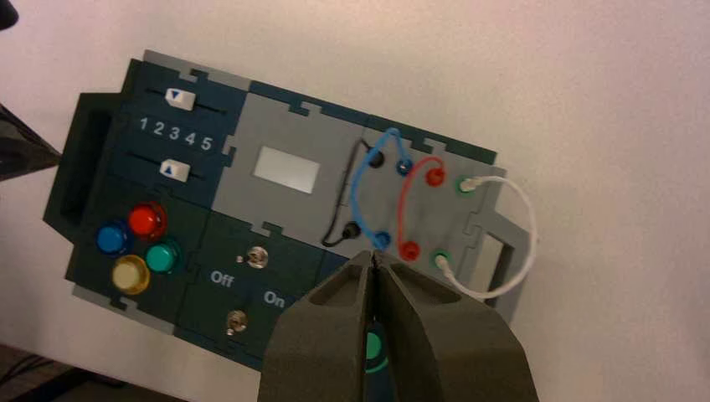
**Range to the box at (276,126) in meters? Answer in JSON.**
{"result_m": 0.281}

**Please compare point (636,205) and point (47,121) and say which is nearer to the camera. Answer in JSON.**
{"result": "point (636,205)"}

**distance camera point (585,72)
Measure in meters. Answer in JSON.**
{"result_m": 0.325}

